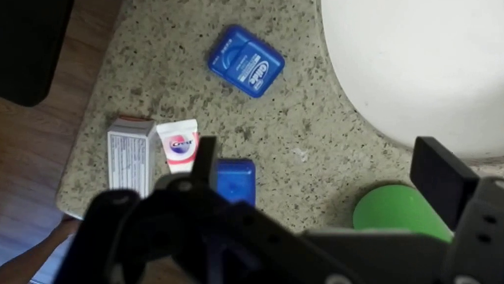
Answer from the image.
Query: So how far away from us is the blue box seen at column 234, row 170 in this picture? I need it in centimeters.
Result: The depth is 32.4 centimeters.
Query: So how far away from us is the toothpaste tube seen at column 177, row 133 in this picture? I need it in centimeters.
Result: The depth is 32.2 centimeters.
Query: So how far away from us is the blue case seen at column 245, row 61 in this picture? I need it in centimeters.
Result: The depth is 27.9 centimeters.
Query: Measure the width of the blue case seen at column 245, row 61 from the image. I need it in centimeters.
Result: Roughly 5.2 centimeters.
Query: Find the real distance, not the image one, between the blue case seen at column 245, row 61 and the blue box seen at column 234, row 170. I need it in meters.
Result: About 0.103 meters, straight-line.
